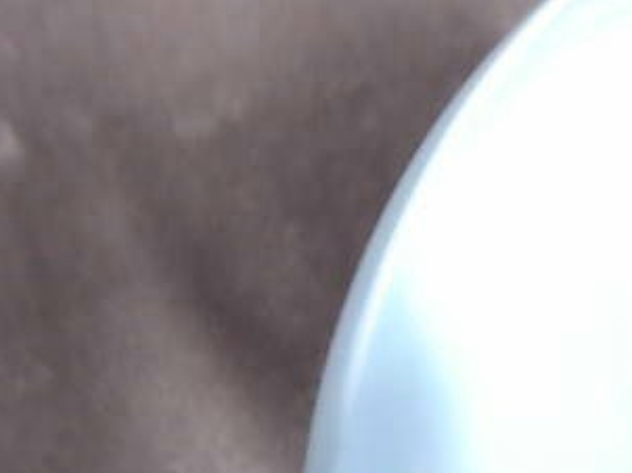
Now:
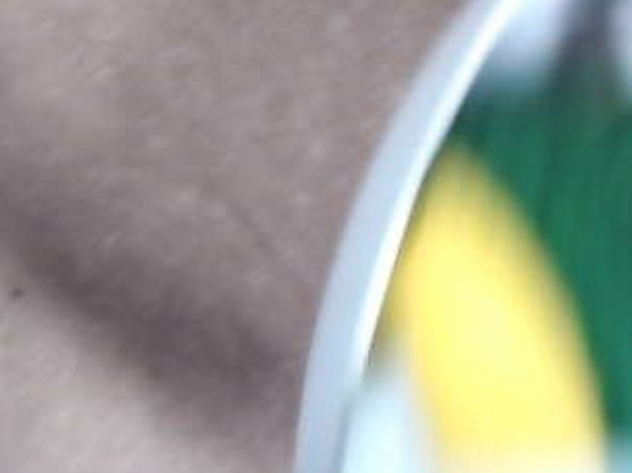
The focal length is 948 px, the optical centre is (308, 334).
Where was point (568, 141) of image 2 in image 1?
out of view
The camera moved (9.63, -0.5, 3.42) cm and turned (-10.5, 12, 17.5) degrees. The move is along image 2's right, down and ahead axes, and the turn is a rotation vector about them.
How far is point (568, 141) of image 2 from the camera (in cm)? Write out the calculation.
Match in image 1: out of view, so can't triangulate
Depth ≈ 16.1 cm
